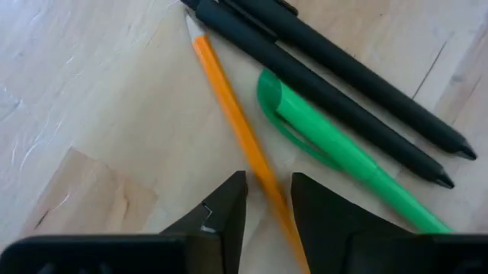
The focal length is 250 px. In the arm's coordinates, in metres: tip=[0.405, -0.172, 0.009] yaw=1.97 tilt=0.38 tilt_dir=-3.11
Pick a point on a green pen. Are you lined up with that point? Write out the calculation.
Green pen: at (336, 148)
Where the gripper would land: (268, 182)
Gap right in the picture: about 0.023 m
Gap up in the picture: about 0.015 m
Picture right, in the arm's axes = (cos(yaw), sin(yaw)) = (cos(1.97), sin(1.97)) = (-0.389, 0.921)
Picture up, in the arm's axes = (-sin(yaw), cos(yaw)) = (-0.921, -0.389)
Move = gap right * picture right + gap up * picture up = 0.023 * (-0.389, 0.921) + 0.015 * (-0.921, -0.389) = (-0.023, 0.015) m
Target = tip + move = (0.405, -0.172) + (-0.023, 0.015) = (0.382, -0.157) m
Length of the move = sqrt((-0.023)^2 + 0.015^2) = 0.027 m
Lined up (within 0.02 m)? 0.027 >= 0.02, so no
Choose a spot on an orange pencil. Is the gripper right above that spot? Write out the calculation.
Orange pencil: at (229, 106)
Where the gripper would land: (268, 182)
Gap right in the picture: about -0.018 m
Gap up in the picture: about 0.032 m
Picture right, in the arm's axes = (cos(yaw), sin(yaw)) = (cos(1.97), sin(1.97)) = (-0.389, 0.921)
Picture up, in the arm's axes = (-sin(yaw), cos(yaw)) = (-0.921, -0.389)
Move = gap right * picture right + gap up * picture up = -0.018 * (-0.389, 0.921) + 0.032 * (-0.921, -0.389) = (-0.022, -0.029) m
Target = tip + move = (0.405, -0.172) + (-0.022, -0.029) = (0.383, -0.201) m
Length of the move = sqrt((-0.022)^2 + (-0.029)^2) = 0.036 m
Lined up (within 0.02 m)? 0.036 >= 0.02, so no
